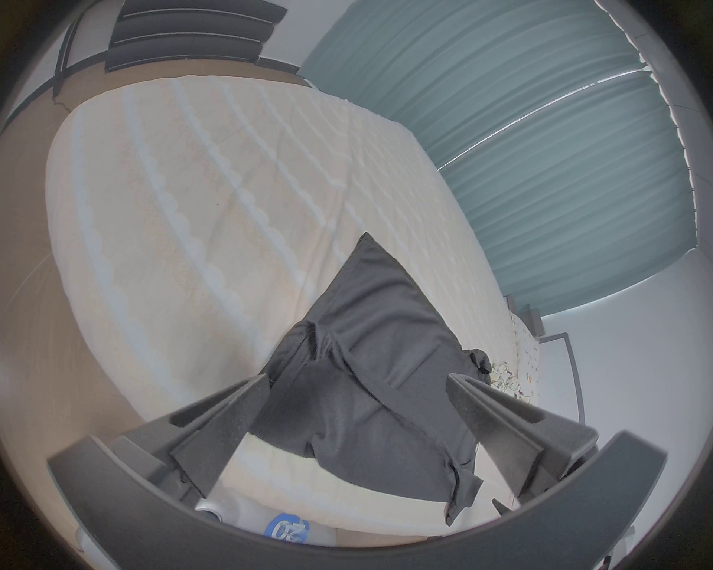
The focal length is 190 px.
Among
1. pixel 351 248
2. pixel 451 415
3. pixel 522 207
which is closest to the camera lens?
pixel 351 248

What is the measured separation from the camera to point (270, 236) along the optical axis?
7.50 inches

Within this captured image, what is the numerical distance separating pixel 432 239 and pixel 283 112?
1.496 feet

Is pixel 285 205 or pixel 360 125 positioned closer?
pixel 285 205

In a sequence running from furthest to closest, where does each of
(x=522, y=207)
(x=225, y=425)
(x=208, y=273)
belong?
(x=522, y=207) → (x=208, y=273) → (x=225, y=425)

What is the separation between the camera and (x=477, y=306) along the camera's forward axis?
637mm

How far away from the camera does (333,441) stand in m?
0.158

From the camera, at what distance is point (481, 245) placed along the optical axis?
4.784 ft

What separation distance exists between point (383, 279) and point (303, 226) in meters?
0.136

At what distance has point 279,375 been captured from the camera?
150 mm

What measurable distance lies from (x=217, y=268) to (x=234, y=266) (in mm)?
16

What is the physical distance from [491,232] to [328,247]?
1.653 meters

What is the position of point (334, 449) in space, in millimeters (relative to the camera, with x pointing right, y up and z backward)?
(-21, -162, -155)

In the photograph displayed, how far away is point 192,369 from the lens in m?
0.112

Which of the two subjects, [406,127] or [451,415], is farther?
[406,127]

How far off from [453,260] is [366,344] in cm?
48.9

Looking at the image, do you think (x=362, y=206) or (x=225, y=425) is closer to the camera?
(x=225, y=425)

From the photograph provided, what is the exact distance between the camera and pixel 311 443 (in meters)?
0.144

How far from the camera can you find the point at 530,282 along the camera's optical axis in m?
1.393

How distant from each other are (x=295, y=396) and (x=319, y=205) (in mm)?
232

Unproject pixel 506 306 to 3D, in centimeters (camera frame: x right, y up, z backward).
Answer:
(116.6, -15.8, -125.8)

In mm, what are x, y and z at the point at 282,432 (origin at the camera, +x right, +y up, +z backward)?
(-61, -124, -133)

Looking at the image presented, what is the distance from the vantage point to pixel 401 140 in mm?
742
